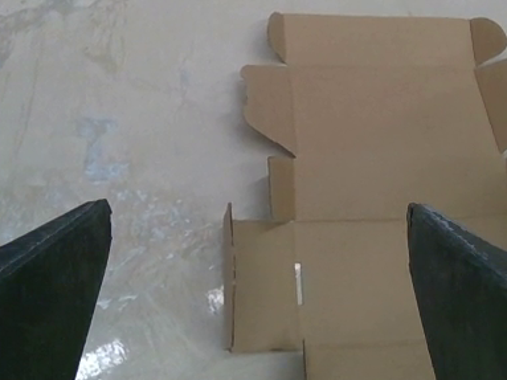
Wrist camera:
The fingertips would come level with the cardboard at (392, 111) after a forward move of 22.3 centimetres.
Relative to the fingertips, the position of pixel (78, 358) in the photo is lower.
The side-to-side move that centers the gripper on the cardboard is 10.1 centimetres to the right.
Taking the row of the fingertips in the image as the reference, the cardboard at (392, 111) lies above it.
